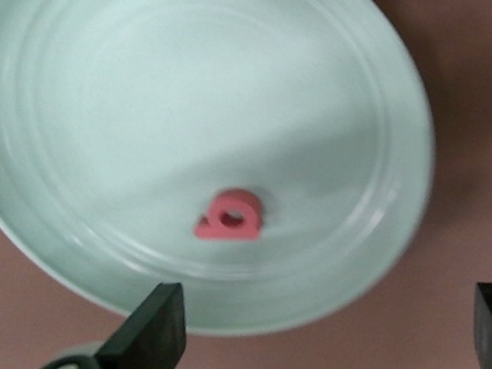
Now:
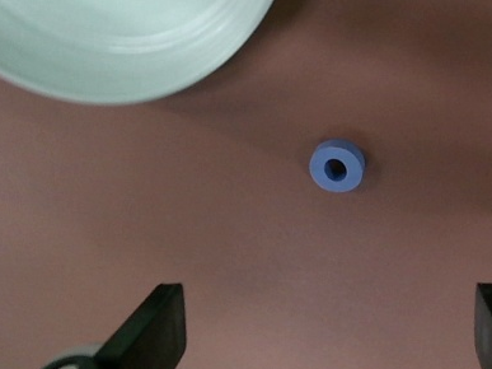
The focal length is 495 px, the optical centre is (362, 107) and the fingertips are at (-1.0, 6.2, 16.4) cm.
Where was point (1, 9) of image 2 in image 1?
[231, 283]
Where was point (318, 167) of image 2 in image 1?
out of view
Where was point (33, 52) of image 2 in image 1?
[273, 297]
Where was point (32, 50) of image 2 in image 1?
[271, 296]
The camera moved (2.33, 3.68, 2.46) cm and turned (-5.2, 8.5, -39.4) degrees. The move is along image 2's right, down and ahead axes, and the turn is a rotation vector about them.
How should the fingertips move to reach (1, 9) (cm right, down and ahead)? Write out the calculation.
In image 1: (231, 283)
Lens distortion: small
With the camera's turn undone = (231, 283) rotated by (5.2, -8.5, 39.4) degrees = (84, 94)
Disparity in y = 94 - 9 = 85 px
Pixels from centre = 94 - 107 = -13 px
Depth = (focal length × move down - pixels from centre × move ahead) / disparity = (495 × 3.68 - (-13) × 2.46) / 85 = (1821.6 - (-31.98)) / 85 = 1853.58 / 85 = 21.8 cm
Right of the camera ≈ -16.1 cm
Down from the camera ≈ -4.4 cm
From the fingertips = (right, down, depth) - fingertips = (-16.1, -4.4, 21.8) - (-1.0, 6.2, 16.4) = (-15.1, -10.6, 5.4) cm
Is that point where the fingertips would close? no
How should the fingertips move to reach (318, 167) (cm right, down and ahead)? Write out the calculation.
In image 1: out of view, so can't triangulate
Depth ≈ 22.5 cm
Right of the camera = (x - centre x) × depth / focal length = (318 - 362) × 22.5 / 495 = -2.0 cm
Down from the camera = (y - centre y) × depth / focal length = (167 - 107) × 22.5 / 495 = 2.7 cm
From the fingertips = (right, down, depth) - fingertips = (-2.0, 2.7, 22.5) - (-1.0, 6.2, 16.4) = (-1.0, -3.5, 6.1) cm
Is that point where the fingertips would close? no
